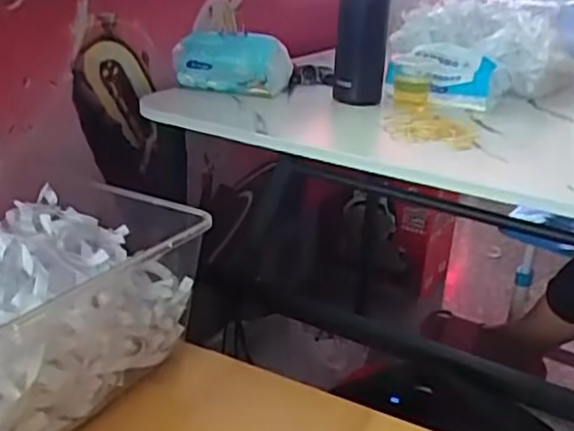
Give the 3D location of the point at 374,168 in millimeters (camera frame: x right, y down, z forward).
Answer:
(92, -49, 711)

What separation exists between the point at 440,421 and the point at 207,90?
19.62 inches

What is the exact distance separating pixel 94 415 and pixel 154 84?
47.2 cm

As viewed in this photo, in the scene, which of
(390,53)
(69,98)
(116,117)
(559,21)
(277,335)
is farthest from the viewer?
(277,335)

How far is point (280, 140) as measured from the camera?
0.766 meters

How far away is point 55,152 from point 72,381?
0.341 meters

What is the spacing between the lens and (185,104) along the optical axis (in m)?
0.851

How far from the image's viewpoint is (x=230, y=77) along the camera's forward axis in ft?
2.991

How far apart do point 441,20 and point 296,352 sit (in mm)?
689

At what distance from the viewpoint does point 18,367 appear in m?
0.493

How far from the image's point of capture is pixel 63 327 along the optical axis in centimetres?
52.5

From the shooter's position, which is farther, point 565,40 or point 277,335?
point 277,335

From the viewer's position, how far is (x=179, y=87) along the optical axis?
2.963 feet

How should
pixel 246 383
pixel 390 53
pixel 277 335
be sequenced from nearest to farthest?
1. pixel 246 383
2. pixel 390 53
3. pixel 277 335

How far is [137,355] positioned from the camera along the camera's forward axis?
617 mm

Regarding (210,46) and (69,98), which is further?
(210,46)

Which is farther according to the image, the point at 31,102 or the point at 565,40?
the point at 565,40

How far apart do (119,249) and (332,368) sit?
0.834m

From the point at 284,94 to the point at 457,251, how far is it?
1.382 metres

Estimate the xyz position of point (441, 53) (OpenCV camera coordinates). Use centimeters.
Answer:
(23.2, -24.3, 101.7)

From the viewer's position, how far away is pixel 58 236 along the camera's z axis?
23.51 inches

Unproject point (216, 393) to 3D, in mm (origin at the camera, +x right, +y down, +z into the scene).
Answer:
(-64, 162, 627)

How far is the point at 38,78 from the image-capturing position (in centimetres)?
76.3
